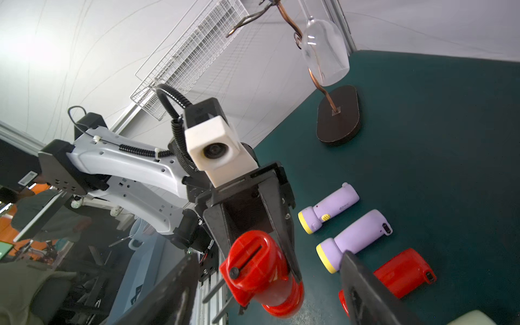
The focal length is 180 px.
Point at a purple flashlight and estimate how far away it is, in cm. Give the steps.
Location: (313, 215)
Opposite edges: (302, 225), (353, 188)
Size in the image = √((353 - 302)² + (225 - 188)²) = 63 px
Actual size ≈ 11.0 cm
Distance from the camera = focal length · actual size / size in the image = 180 · 11.0 / 63 = 31.4 cm
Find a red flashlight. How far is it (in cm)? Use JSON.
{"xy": [407, 271], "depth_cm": 20.9}
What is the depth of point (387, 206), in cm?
29.1
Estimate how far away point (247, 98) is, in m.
0.67
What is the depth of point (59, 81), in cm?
56.6
